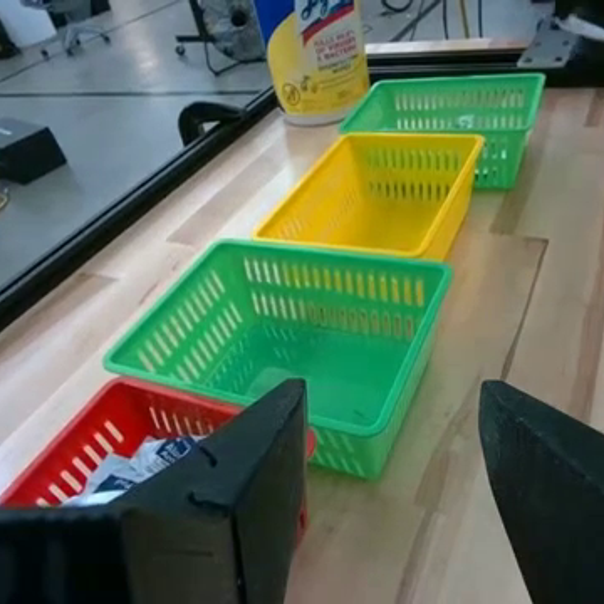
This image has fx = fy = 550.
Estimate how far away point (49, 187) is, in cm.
277.6
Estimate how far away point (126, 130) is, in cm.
322.2
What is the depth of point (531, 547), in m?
0.083
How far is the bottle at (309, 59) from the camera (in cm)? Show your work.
Physical size ≈ 10.4 cm
Edge pixels: (268, 65), (365, 52)
Size in pixels = sqrt((365 - 268)^2 + (65 - 52)^2) = 98 px
Distance = focal length * physical size / size in pixels = 550 * 10.4 / 98 = 58.4 cm
